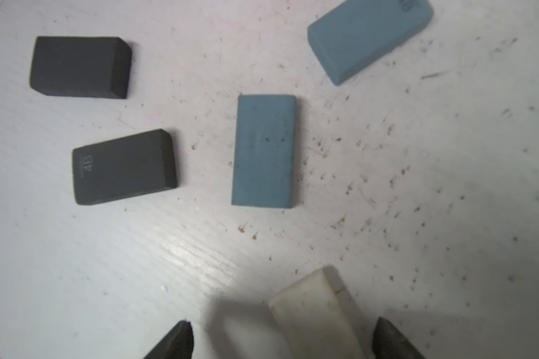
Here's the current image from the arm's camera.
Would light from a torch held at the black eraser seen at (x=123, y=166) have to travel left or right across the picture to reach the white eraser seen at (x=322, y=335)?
Right
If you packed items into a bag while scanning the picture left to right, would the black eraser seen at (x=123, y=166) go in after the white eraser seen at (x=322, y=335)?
No
